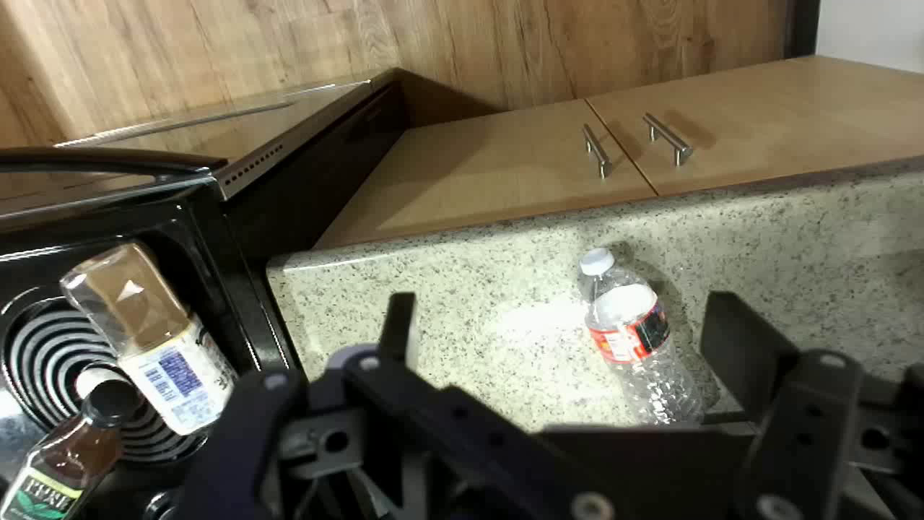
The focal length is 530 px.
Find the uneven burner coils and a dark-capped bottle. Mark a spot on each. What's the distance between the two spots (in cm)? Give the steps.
Uneven burner coils: pixel (40, 354), depth ≈ 50.7 cm
Dark-capped bottle: pixel (73, 458), depth ≈ 48.3 cm
Difference in the image plane ≈ 10.3 cm
Depth difference = 50.7 - 48.3 = 2.4 cm
Distance = sqrt(difference in the image plane^2 + depth difference^2) = sqrt(10.3^2 + 2.4^2) = 10.6 cm
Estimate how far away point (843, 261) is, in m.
0.470
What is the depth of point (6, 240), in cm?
46.4
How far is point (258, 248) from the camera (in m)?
0.520
